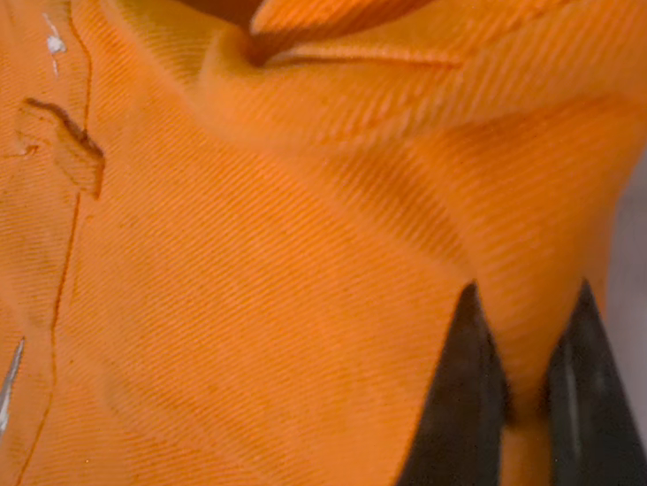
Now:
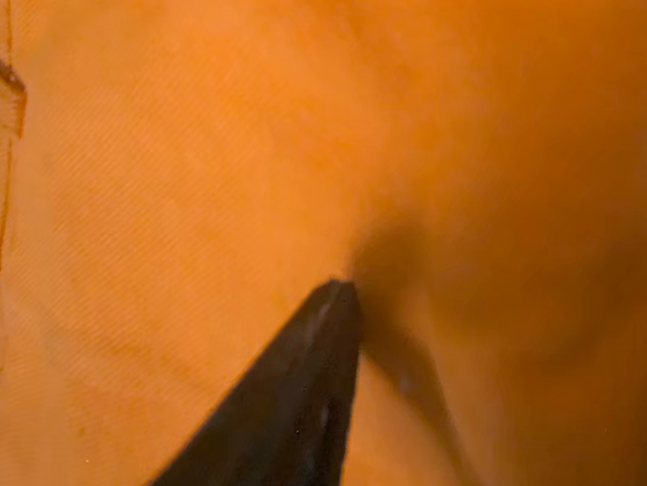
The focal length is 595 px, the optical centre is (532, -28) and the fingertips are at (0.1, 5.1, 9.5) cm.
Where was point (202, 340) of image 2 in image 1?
[257, 404]
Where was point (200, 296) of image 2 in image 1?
[256, 366]
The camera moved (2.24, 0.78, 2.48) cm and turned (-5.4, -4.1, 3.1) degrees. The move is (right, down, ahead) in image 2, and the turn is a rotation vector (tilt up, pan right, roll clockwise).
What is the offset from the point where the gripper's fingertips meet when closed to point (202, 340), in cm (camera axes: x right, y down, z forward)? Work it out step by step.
Same point in image 1: (257, 404)
Lens distortion: small
Corrected for the turn = (257, 404) rotated by (5.4, 4.1, -3.1) degrees = (342, 325)
Shift in x = 342 - 202 = 140 px
Pixels from centre = 342 - 532 = -190 px
Depth = (focal length · move right - pixels from centre · move ahead) / shift = (595 · 2.24 - (-190) · 2.48) / 140 = (1332.8 - (-471.2)) / 140 = 1804 / 140 = 12.9 cm
Right of the camera ≈ -7.2 cm
Down from the camera ≈ 7.4 cm
Offset = (right, down, depth) - fingertips = (-7.2, 7.4, 12.9) - (0.1, 5.1, 9.5) = (-7.3, 2.3, 3.4) cm
Between the fingers? no
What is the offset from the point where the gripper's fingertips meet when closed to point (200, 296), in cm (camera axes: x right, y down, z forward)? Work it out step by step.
Same point in image 1: (256, 366)
Lens distortion: small
Corrected for the turn = (256, 366) rotated by (5.4, 4.1, -3.1) degrees = (338, 292)
Shift in x = 338 - 200 = 138 px
Pixels from centre = 338 - 532 = -194 px
Depth = (focal length · move right - pixels from centre · move ahead) / shift = (595 · 2.24 - (-194) · 2.48) / 138 = (1332.8 - (-481.12)) / 138 = 1813.92 / 138 = 13.1 cm
Right of the camera ≈ -7.3 cm
Down from the camera ≈ 6.6 cm
Offset = (right, down, depth) - fingertips = (-7.3, 6.6, 13.1) - (0.1, 5.1, 9.5) = (-7.4, 1.5, 3.6) cm
Between the fingers? no
